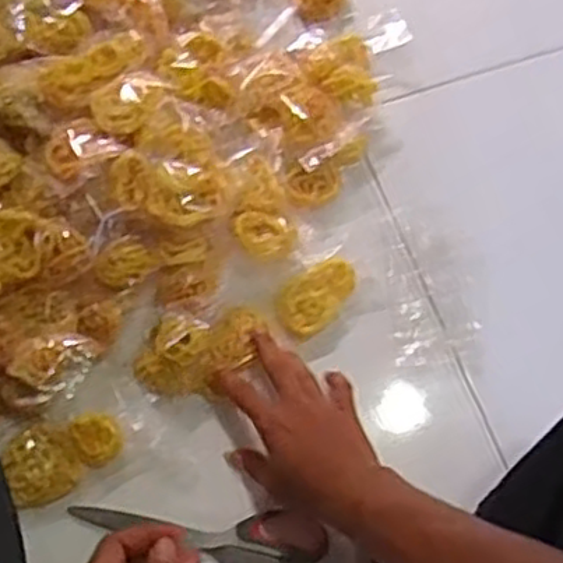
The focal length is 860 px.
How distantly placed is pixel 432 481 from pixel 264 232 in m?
0.25

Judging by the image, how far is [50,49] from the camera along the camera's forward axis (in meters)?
0.77

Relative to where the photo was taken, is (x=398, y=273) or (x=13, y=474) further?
(x=398, y=273)

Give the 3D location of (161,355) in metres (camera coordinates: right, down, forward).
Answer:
(-0.098, 0.061, 0.705)

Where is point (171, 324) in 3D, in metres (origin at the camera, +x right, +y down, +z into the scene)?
(-0.090, 0.035, 0.703)

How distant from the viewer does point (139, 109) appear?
2.342 feet

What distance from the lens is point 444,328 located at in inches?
29.77

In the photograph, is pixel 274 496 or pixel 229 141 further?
pixel 229 141

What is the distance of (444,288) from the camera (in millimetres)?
763

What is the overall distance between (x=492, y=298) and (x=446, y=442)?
37.0 centimetres

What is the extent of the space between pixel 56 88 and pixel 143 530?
398mm

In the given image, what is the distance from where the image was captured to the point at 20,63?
73.2 cm

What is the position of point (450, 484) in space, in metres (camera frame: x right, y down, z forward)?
(0.137, 0.164, 0.696)

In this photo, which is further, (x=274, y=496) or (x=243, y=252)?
(x=243, y=252)

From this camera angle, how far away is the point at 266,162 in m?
0.76

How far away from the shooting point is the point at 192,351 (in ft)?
2.28

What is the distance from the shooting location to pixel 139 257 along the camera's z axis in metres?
0.73

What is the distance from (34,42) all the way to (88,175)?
156 millimetres

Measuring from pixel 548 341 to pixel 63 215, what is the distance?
0.60 m

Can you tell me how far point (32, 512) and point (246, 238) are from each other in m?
0.28

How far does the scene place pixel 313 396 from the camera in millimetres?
666
